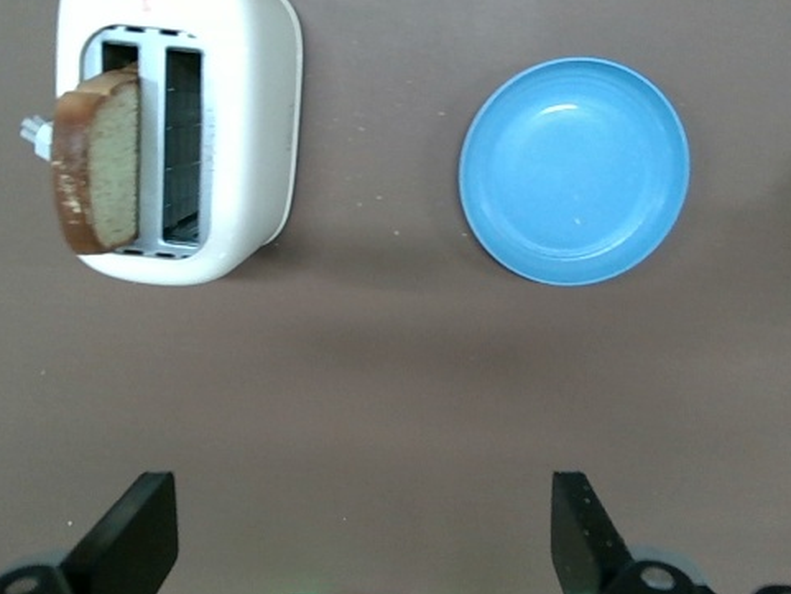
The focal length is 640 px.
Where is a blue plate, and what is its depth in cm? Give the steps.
Pixel: (574, 162)
Endpoints: (459, 171), (688, 171)
Size in pixels = 688 - 459 = 229 px
Real size ≈ 19.9 cm
Depth = focal length · real size / size in pixels = 640 · 19.9 / 229 = 55.6 cm
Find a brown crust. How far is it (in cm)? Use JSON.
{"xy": [78, 106], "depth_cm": 35.1}
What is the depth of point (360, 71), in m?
0.561
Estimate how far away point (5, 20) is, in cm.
55.9
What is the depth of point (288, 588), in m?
0.683
